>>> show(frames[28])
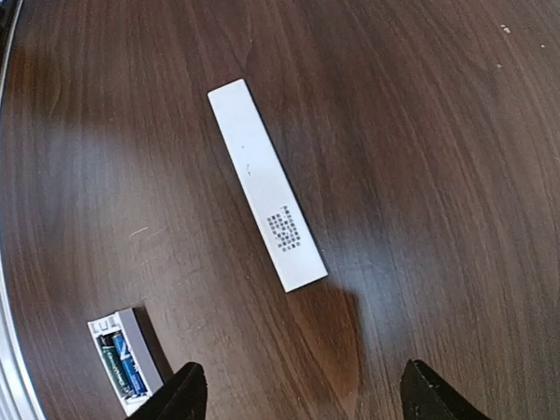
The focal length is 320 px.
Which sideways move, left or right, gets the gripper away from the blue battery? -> right
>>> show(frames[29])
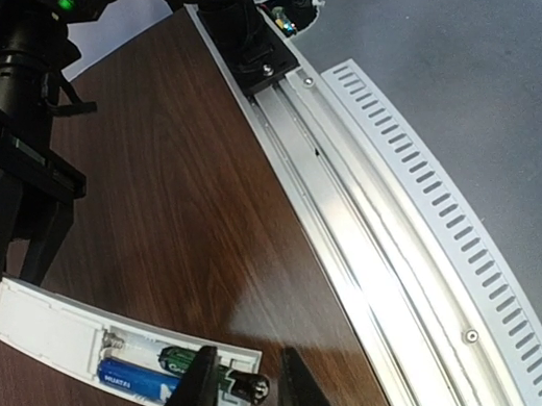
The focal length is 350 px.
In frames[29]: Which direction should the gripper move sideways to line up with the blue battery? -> left
